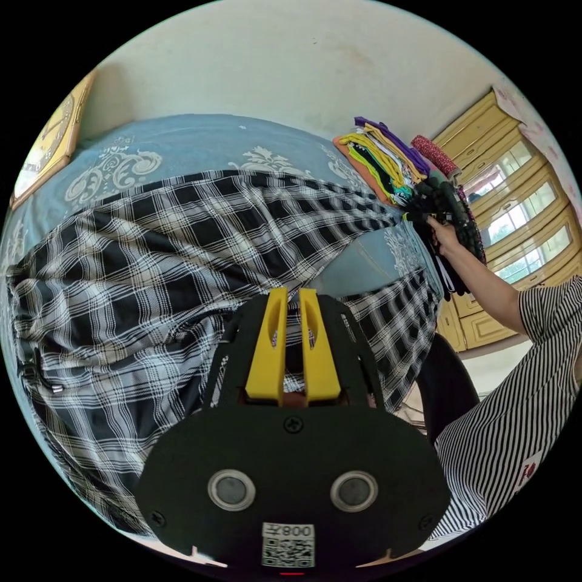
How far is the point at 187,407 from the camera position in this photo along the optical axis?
17.3cm

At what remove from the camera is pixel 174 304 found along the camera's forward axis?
8.09 inches

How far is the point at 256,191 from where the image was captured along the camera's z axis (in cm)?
34.0

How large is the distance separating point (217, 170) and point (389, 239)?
595mm

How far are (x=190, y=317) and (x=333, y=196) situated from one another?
0.52 meters

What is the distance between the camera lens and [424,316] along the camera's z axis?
470 mm

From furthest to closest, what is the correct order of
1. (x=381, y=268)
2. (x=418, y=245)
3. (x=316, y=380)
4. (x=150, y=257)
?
(x=418, y=245) > (x=381, y=268) > (x=150, y=257) > (x=316, y=380)

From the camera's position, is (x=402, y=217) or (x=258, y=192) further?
(x=402, y=217)

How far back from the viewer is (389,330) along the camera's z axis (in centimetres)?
37.4

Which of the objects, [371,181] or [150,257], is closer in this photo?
[150,257]

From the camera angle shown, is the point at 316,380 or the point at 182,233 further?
the point at 182,233

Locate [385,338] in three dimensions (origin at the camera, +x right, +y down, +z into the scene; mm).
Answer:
(216, 100, 357)

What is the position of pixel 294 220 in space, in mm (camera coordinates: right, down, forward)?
(3, -170, 364)

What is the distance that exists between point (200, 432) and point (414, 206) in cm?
96.3

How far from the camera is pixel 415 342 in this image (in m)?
0.40

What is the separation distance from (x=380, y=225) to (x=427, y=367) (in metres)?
0.55

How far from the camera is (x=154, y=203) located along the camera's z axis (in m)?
0.23

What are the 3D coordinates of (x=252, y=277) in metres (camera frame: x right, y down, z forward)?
(-0.065, -0.030, 0.271)

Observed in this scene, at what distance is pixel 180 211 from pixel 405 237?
830 mm

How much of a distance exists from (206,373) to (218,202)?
30.8 centimetres

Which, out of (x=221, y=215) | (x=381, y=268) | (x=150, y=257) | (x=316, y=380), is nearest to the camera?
(x=316, y=380)

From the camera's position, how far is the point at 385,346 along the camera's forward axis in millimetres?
348

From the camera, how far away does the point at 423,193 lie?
54.8 centimetres
